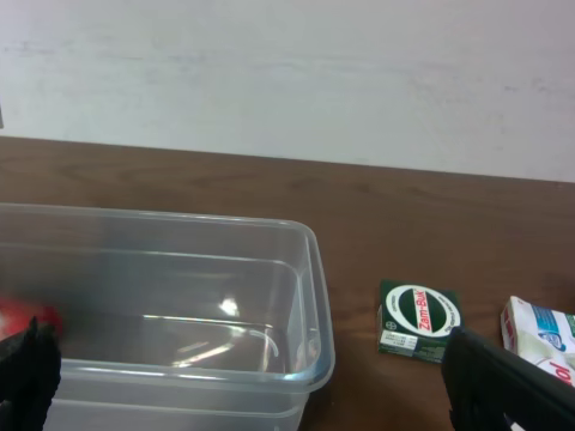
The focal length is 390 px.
**Question:** Robot, how far forward along the tool axis is the white box seen at (x=548, y=341) from your fingertips? In cm, please. Leave out the unit.
**Answer:** 14.0

**Question:** Robot, how far forward along the tool axis is the dark green Zam-Buk box seen at (x=418, y=322) from your fingertips? In cm, please. Leave out the unit.
**Answer:** 16.2

**Question:** What side-to-side motion aligns the claw with the dark green Zam-Buk box seen at (x=418, y=322)? In cm, please. Leave out the unit. Positive means right.
**Answer:** 12.6

**Question:** What lateral offset separates the white box seen at (x=548, y=341) from the gripper's fingertips? In cm, please. Leave out the unit. Positive means right.
**Answer:** 21.0

